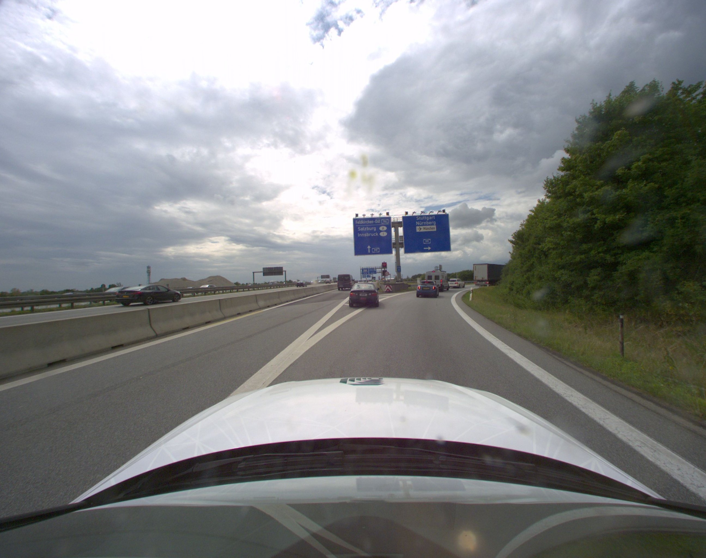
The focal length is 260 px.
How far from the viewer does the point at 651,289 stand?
8.03 m

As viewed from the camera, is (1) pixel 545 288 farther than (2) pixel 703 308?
Yes

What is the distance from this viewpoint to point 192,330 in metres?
8.39

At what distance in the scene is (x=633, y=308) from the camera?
359 inches

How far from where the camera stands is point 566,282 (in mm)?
11739

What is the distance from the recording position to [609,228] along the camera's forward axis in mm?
12027

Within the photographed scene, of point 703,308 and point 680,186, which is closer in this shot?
point 703,308

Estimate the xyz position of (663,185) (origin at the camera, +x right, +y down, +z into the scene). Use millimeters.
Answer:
(9927, -2949, 8585)

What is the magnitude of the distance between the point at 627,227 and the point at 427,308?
353 inches

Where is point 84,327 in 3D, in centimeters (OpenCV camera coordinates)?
(-594, 107, 573)

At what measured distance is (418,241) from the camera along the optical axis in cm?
3934

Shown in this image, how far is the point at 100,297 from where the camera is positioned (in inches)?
606

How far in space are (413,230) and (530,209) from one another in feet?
66.9

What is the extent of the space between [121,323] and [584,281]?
15799 millimetres

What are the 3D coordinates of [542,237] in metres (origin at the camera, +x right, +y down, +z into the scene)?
(10.65, -2.26, 15.27)

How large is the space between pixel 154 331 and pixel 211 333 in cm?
143

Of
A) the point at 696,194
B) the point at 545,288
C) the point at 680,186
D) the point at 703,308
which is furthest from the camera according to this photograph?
the point at 545,288

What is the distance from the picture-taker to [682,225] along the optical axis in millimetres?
8019

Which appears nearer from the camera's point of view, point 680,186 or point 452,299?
point 680,186

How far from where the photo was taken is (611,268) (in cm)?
1062

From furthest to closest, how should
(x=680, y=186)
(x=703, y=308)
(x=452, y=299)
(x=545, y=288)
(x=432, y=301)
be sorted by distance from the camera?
(x=452, y=299) > (x=432, y=301) > (x=545, y=288) > (x=680, y=186) > (x=703, y=308)

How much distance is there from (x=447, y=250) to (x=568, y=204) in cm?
2807

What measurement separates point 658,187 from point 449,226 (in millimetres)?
30891
